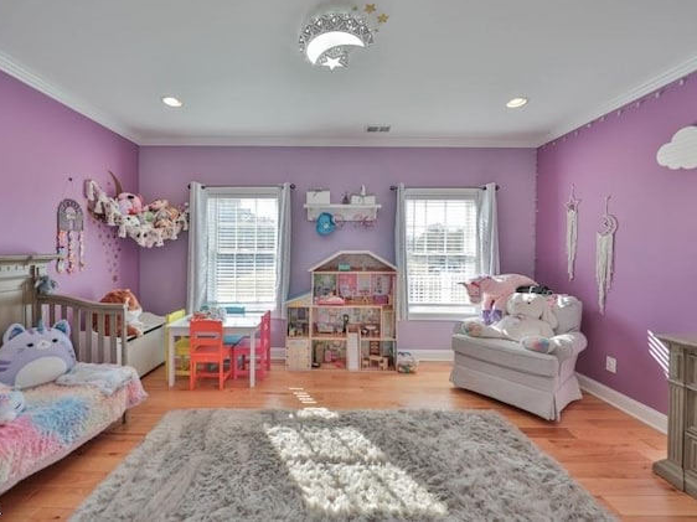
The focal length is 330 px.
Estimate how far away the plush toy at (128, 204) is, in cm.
337.5
